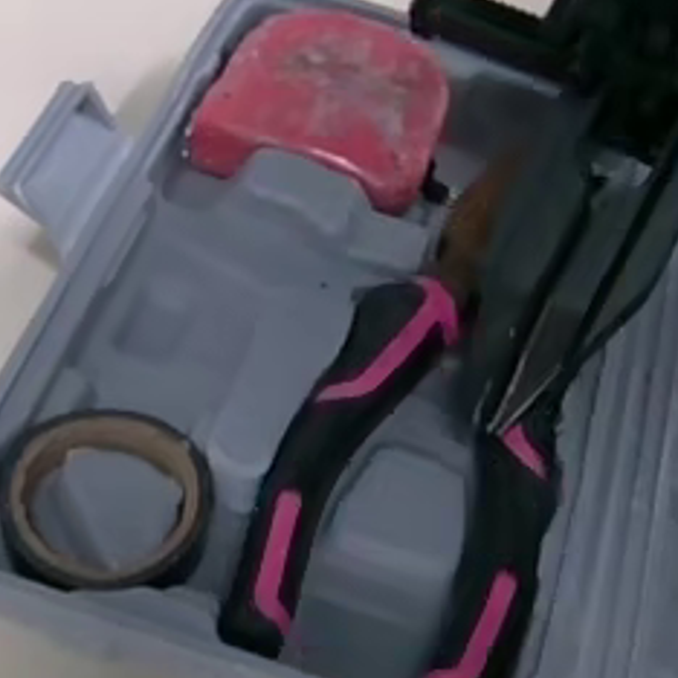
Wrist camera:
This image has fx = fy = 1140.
**Question:** Measured side to side, is the tape roll at [117, 433] larger than 5.3 centimetres? Answer yes or no.
**Answer:** no

